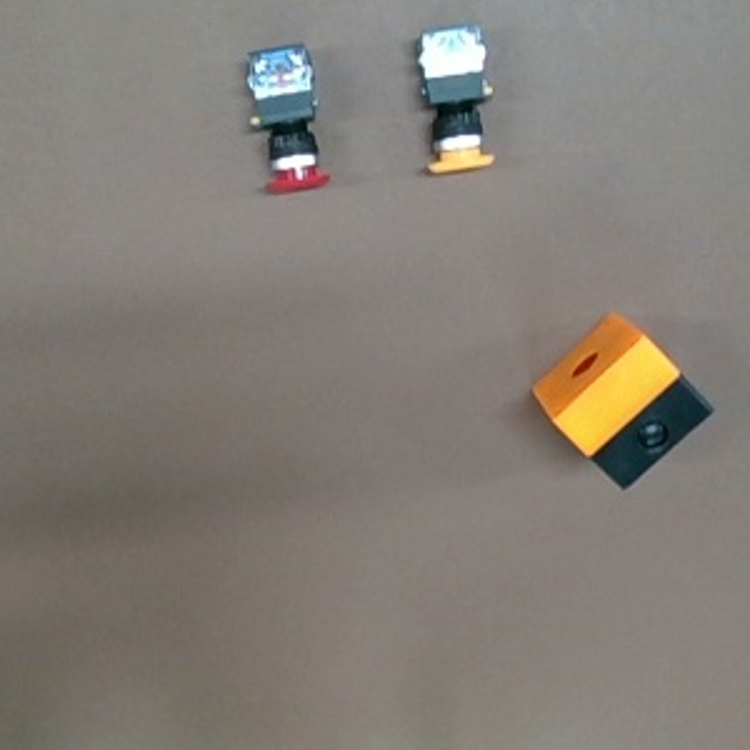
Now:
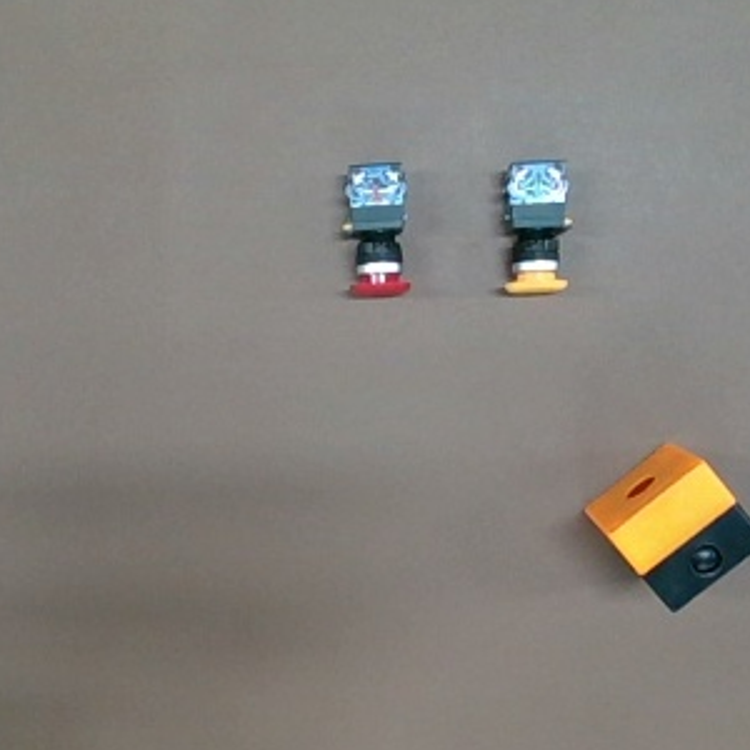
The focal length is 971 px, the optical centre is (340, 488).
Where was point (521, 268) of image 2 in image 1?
[443, 147]
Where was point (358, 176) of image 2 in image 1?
[259, 63]
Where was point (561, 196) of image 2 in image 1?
[478, 63]
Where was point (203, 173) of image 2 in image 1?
[96, 75]
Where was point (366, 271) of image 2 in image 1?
[281, 166]
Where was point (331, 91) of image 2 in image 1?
out of view
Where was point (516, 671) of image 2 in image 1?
[478, 553]
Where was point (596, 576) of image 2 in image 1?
[547, 455]
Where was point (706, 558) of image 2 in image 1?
[653, 433]
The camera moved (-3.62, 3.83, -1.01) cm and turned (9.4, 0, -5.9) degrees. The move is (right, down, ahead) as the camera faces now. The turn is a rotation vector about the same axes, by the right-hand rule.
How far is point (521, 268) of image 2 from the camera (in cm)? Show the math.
In image 1: (443, 147)
Lens distortion: small
With the camera's turn undone = (443, 147) rotated by (-9.4, 0, 5.9) degrees = (464, 329)
Shift in y = 329 - 268 = 61 px
Pixels from centre = 329 - 488 = -159 px
Depth = (focal length * move down - pixels from centre * move ahead) / shift = (971 * 3.83 - (-159) * (-1.01)) / 61 = (3718.93 - 160.59) / 61 = 3558.34 / 61 = 58.3 cm
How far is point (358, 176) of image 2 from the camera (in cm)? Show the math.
In image 1: (259, 63)
Lens distortion: small
With the camera's turn undone = (259, 63) rotated by (-9.4, 0, 5.9) degrees = (297, 236)
Shift in x = 297 - 358 = -61 px
Pixels from centre = 297 - 340 = -43 px
Depth = (focal length * move right - pixels from centre * move ahead) / shift = (971 * (-3.62) - (-43) * (-1.01)) / (-61) = (-3515.02 - 43.43) / (-61) = -3558.45 / (-61) = 58.3 cm
